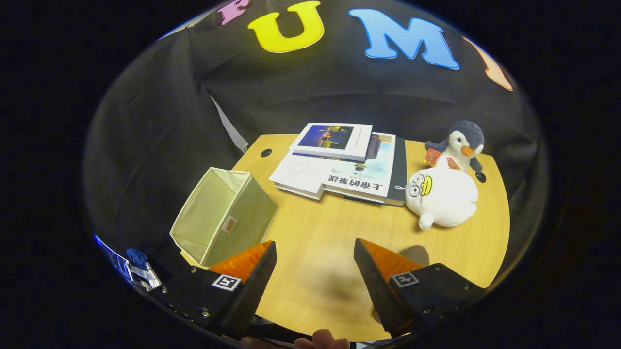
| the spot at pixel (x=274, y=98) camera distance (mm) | 621 |
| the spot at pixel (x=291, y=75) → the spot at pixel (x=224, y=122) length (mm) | 658 |
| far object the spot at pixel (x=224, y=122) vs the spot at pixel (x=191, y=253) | spot at pixel (x=224, y=122) |
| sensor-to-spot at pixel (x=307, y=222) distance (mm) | 411 |
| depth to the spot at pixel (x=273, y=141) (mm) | 720 |
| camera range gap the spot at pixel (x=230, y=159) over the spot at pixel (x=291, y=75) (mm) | 482 |
